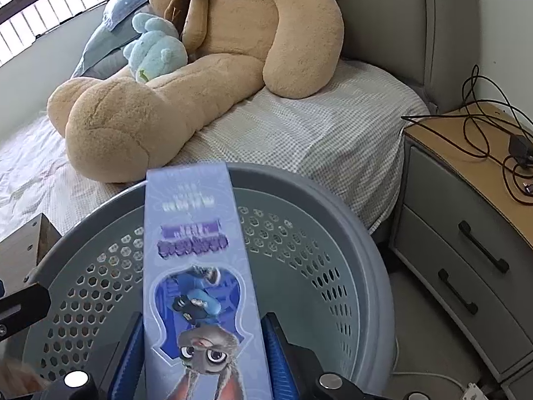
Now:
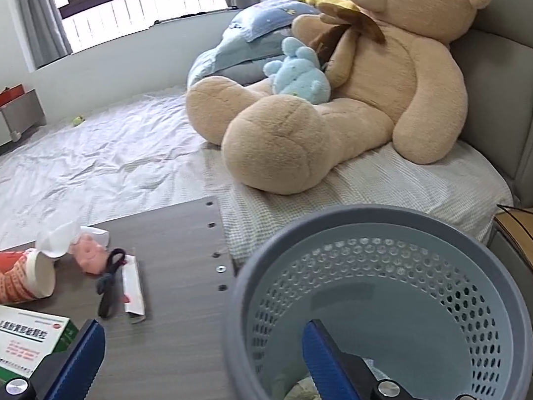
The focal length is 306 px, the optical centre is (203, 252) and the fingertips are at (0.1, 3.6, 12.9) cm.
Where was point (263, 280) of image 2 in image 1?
[52, 296]
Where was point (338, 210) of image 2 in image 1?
[136, 189]
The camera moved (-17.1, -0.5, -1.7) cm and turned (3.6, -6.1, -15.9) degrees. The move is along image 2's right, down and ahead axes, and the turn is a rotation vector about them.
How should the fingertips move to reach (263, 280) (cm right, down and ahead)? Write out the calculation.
In image 1: (52, 296)
Lens distortion: too large to triangulate
Estimated depth ≈ 26.6 cm
Right of the camera = (x - centre x) · depth / focal length = (263 - 203) · 26.6 / 306 = 5.2 cm
Down from the camera = (y - centre y) · depth / focal length = (280 - 252) · 26.6 / 306 = 2.4 cm
Offset = (right, down, depth) - fingertips = (5.2, 2.4, 26.6) - (0.1, 3.6, 12.9) = (5.1, -1.2, 13.7) cm
If I closed now, would that point be between the fingertips? no
